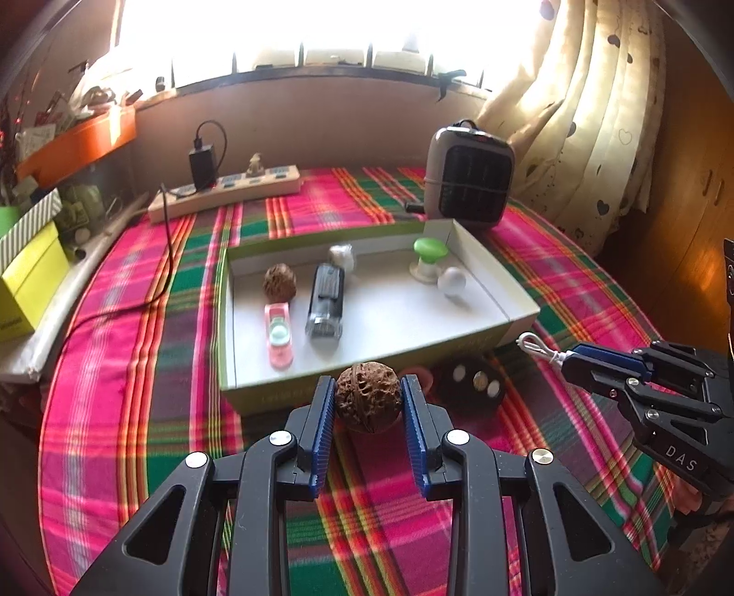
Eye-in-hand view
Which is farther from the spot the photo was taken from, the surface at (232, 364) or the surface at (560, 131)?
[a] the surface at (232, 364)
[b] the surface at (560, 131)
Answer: b
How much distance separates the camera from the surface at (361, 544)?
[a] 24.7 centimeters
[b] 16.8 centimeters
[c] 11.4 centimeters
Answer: c
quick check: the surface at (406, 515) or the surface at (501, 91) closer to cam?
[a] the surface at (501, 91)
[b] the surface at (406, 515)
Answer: b
